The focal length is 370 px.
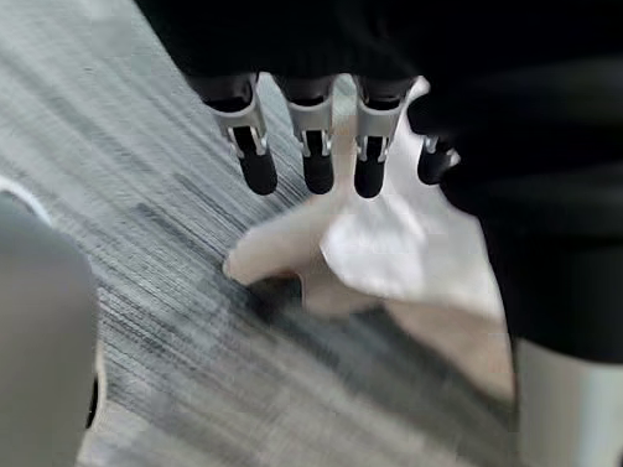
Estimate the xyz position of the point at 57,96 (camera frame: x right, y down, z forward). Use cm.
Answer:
(-34.7, -18.8, 55.2)

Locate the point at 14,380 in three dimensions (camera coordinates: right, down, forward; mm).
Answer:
(-106, 53, 141)

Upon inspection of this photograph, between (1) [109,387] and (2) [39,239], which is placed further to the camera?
(1) [109,387]

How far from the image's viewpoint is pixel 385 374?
678mm

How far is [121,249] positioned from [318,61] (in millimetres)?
551

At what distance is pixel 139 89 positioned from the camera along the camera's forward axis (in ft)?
1.928

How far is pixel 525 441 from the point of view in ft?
0.247

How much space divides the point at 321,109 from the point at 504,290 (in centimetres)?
9.5

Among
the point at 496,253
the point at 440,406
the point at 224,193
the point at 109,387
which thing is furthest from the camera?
the point at 440,406

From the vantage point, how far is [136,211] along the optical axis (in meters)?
0.568

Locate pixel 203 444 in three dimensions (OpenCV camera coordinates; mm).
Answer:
(-157, 310, 556)

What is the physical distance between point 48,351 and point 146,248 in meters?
0.432

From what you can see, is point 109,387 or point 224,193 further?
point 224,193

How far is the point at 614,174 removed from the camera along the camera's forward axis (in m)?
0.048

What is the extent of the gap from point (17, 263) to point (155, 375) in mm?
454

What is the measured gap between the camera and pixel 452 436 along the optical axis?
0.710 meters

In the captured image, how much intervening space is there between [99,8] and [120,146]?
0.206 metres

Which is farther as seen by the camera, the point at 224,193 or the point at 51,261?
the point at 224,193

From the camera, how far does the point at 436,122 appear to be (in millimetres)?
62

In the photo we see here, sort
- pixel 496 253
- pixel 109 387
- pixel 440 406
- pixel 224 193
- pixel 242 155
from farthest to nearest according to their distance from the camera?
1. pixel 440 406
2. pixel 224 193
3. pixel 109 387
4. pixel 242 155
5. pixel 496 253

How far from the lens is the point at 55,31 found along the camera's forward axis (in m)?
0.560

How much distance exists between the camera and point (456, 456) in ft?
2.319

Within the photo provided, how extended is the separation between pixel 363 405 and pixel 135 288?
16.68 inches
